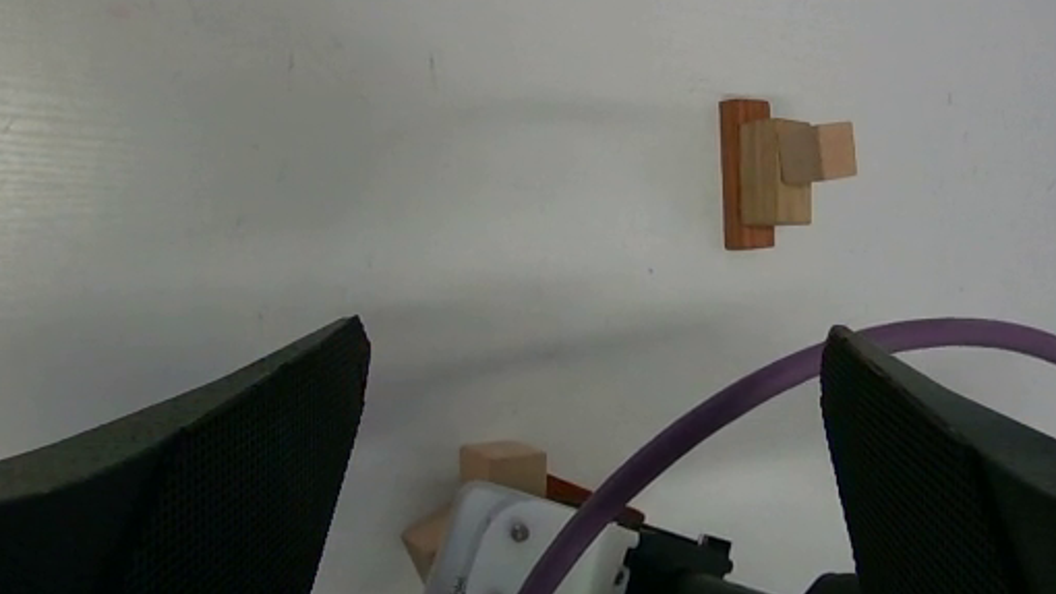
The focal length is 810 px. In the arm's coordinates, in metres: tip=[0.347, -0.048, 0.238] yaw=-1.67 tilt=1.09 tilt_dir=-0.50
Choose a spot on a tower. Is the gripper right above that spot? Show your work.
Tower: at (773, 168)
Going straight down, the gripper lands at: (276, 310)
Offset right in the image ~ 0.246 m
Offset up in the image ~ 0.080 m
Image right, in the arm's axes = (cos(yaw), sin(yaw)) = (cos(-1.67), sin(-1.67)) = (-0.099, -0.995)
Image up, in the arm's axes = (-sin(yaw), cos(yaw)) = (0.995, -0.099)
Move = offset right * image right + offset up * image up = 0.246 * (-0.099, -0.995) + 0.080 * (0.995, -0.099) = (0.055, -0.253) m
Goal = tip + move = (0.347, -0.048) + (0.055, -0.253) = (0.402, -0.301) m
Distance to move = sqrt(0.055**2 + (-0.253)**2) = 0.259 m
Lined up (within 0.02 m)? 0.259 >= 0.02, so no
